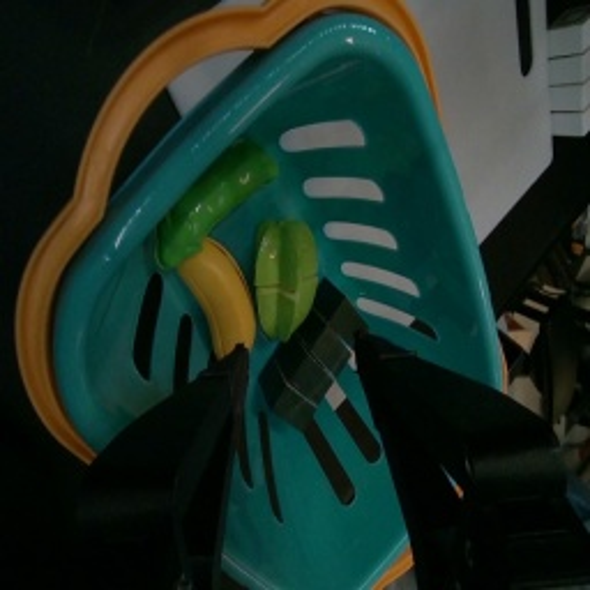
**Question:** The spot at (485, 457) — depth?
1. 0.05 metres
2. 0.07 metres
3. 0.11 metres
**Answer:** 2

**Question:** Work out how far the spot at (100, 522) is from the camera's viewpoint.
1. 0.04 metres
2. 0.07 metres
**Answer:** 2

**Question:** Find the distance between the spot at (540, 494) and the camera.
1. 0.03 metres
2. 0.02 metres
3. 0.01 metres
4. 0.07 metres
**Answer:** 4

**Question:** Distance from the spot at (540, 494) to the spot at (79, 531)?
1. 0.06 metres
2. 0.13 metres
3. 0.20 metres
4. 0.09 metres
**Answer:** 4

